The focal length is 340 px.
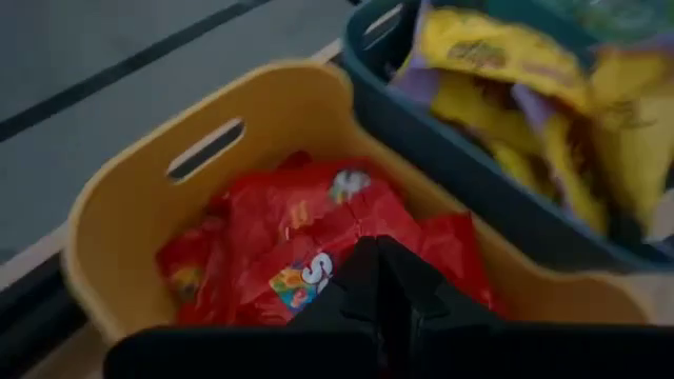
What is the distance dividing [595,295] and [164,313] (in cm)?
14.2

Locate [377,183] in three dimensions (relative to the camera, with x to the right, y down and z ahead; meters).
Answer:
(0.014, -0.003, 0.126)

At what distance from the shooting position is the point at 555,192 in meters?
0.13

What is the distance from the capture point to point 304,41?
4.630ft

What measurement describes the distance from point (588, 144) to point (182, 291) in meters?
0.16

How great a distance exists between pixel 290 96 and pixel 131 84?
4.308ft

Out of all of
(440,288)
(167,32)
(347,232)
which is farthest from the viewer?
(167,32)

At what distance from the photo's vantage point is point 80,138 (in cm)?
106.0

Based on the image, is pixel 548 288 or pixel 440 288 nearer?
pixel 440 288

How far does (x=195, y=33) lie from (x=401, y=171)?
4.877 feet

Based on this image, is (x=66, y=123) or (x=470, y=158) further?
(x=66, y=123)

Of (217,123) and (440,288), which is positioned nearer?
(440,288)

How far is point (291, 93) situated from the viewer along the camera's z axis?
0.423 ft

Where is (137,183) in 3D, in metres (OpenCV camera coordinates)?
(-0.061, -0.003, 0.103)

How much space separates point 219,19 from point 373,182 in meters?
1.54

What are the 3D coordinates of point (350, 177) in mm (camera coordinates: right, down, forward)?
(4, -6, 128)

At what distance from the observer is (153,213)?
0.375 feet

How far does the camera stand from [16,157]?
1.00 m

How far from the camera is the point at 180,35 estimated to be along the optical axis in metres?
1.32

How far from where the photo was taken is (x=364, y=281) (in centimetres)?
7.4

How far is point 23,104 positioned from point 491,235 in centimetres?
146.9

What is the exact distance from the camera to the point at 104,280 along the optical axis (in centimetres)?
9.0

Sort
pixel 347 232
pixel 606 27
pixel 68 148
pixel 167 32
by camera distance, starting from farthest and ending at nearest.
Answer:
pixel 167 32
pixel 68 148
pixel 606 27
pixel 347 232
